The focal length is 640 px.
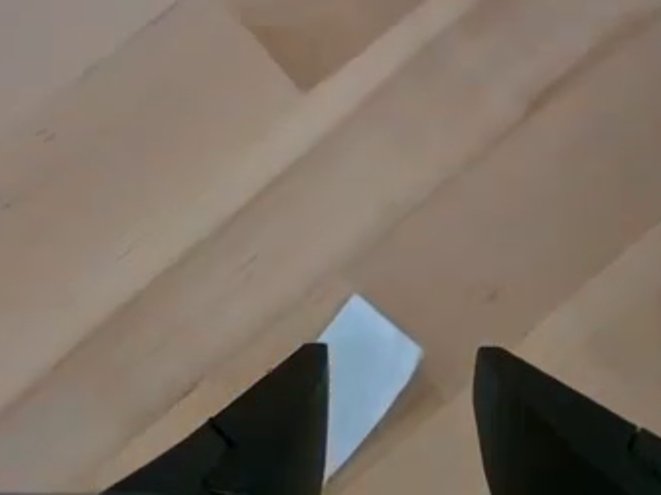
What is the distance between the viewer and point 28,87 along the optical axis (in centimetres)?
18.9

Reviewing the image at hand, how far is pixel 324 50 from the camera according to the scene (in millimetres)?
190

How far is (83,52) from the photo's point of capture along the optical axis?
0.623 ft

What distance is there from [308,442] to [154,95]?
0.137m

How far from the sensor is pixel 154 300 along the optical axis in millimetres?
181

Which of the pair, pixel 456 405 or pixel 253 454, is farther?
pixel 456 405

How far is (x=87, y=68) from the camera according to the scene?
0.189m

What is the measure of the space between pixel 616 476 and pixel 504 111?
5.57 inches

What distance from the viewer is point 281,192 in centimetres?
18.4

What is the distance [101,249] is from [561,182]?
133mm

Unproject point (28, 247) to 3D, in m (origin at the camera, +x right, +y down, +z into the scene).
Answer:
(-0.086, 0.000, 0.183)

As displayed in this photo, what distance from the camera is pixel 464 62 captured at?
0.189 m

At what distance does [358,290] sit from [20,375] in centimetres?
9.7

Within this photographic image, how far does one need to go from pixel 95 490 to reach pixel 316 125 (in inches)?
4.70

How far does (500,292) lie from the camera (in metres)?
0.181

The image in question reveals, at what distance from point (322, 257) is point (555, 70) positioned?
0.291 ft

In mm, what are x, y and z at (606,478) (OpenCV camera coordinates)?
(27, 23, 62)

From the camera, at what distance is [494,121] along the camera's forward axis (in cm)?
18.7

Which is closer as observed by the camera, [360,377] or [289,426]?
[289,426]

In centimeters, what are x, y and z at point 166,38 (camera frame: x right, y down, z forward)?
(-4.8, -6.2, 19.0)
